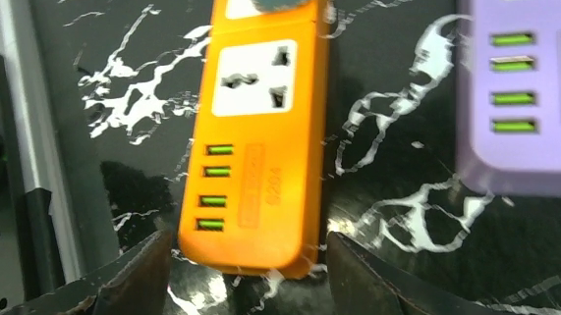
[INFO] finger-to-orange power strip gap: 19 millimetres.
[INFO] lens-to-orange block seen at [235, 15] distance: 175 millimetres.
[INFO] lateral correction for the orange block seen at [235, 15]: 5 millimetres left.
